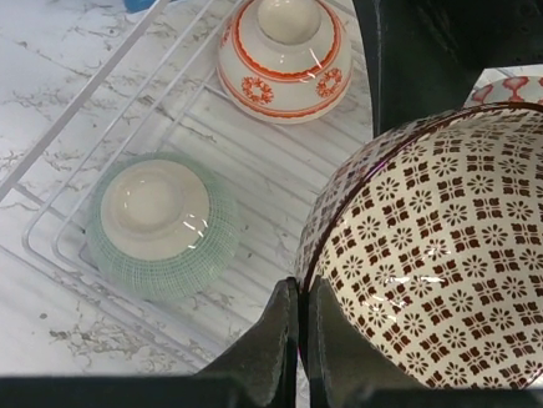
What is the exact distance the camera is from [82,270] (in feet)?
1.237

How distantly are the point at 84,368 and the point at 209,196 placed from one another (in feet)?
0.518

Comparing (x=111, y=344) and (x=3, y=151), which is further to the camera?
(x=3, y=151)

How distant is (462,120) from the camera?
0.153m

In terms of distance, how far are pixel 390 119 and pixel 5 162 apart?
331 mm

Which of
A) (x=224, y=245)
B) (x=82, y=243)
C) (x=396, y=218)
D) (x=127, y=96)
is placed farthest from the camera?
(x=127, y=96)

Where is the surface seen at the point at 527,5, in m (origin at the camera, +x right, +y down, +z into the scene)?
(0.094, -0.073, 0.175)

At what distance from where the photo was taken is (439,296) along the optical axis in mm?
192

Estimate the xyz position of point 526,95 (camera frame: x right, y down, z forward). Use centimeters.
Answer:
(17.1, -7.3, 31.7)

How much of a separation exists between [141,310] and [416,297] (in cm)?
24.6

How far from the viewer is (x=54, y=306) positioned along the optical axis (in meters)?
0.373

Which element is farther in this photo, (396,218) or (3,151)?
(3,151)

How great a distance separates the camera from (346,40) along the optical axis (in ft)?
1.270

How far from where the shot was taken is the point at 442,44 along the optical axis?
7.99 inches

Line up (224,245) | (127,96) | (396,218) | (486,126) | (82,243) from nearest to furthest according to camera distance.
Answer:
(486,126)
(396,218)
(224,245)
(82,243)
(127,96)

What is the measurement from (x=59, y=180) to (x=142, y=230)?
0.404 ft

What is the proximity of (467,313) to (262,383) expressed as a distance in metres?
0.143

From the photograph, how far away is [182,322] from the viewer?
0.375 meters

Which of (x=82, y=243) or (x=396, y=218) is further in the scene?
(x=82, y=243)

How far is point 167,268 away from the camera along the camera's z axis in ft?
1.078

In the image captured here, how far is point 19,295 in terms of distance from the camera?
37.4 centimetres

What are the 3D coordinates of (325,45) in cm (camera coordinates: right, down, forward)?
(4.1, -11.8, 36.8)

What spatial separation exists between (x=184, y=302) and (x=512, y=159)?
10.91 inches
